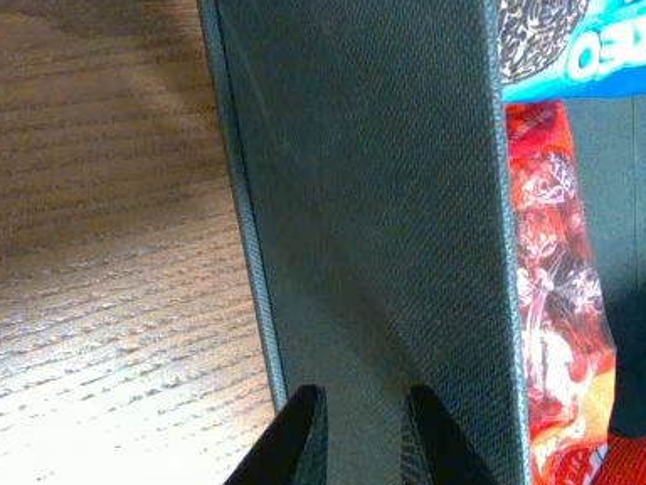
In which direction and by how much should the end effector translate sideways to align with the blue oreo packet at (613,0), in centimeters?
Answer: right by 7.0
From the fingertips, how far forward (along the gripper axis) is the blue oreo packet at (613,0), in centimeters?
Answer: 9.0
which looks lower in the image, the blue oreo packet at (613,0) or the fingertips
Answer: the fingertips
